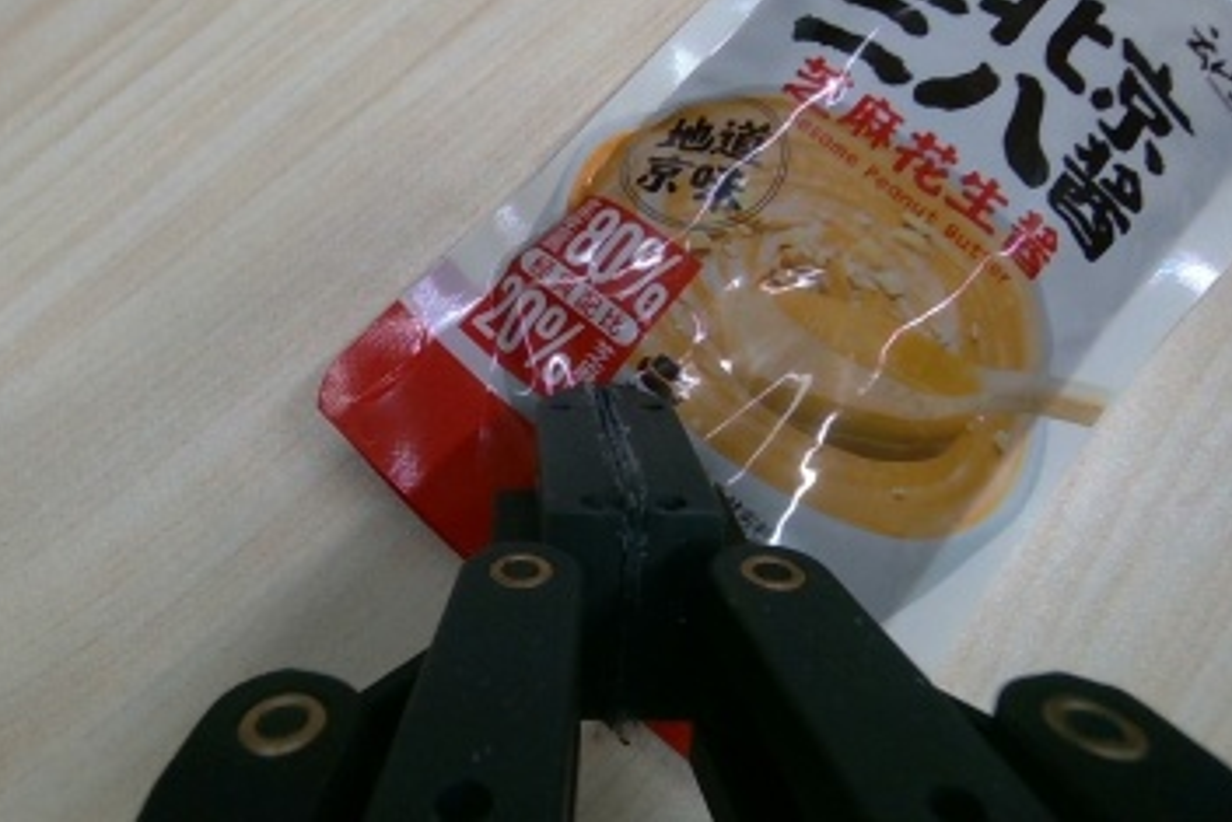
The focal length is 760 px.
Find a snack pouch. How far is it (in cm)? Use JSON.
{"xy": [859, 236], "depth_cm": 10.9}
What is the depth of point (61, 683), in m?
0.110
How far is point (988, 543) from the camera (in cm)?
11.7
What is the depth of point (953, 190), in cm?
10.9
